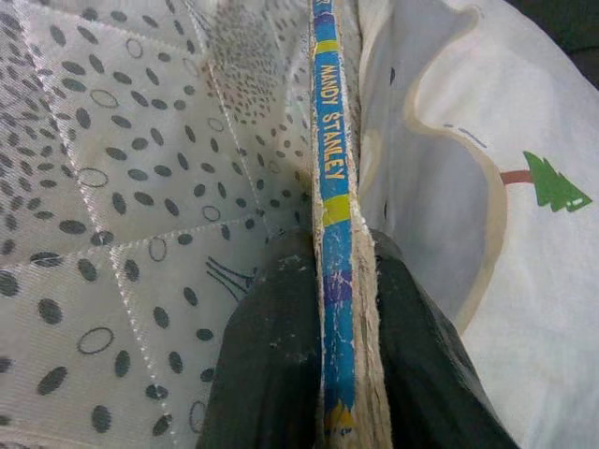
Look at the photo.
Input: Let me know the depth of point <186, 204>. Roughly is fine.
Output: 15 centimeters
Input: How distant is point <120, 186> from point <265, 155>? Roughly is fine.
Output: 8 centimeters
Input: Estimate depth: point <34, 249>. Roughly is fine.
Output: 10 centimeters
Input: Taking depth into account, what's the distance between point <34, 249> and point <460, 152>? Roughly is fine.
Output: 22 centimeters
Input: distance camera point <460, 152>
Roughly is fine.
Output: 23 centimeters
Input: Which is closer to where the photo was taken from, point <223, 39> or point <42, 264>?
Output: point <42, 264>
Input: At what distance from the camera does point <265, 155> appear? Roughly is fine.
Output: 20 centimeters
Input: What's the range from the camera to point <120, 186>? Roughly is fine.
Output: 13 centimeters
